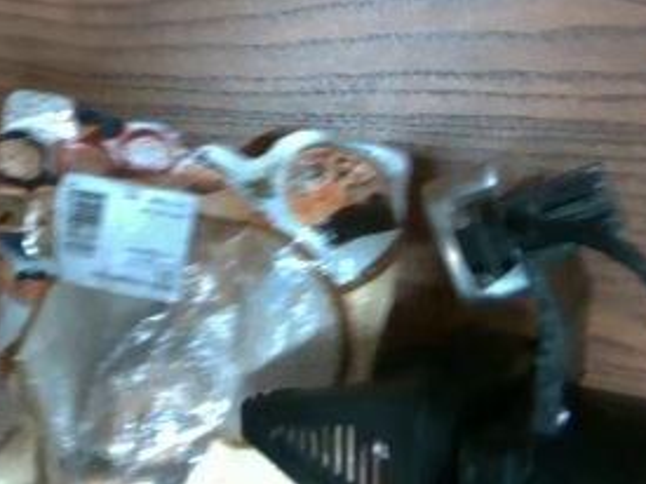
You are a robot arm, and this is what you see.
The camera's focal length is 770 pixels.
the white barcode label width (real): 2 inches
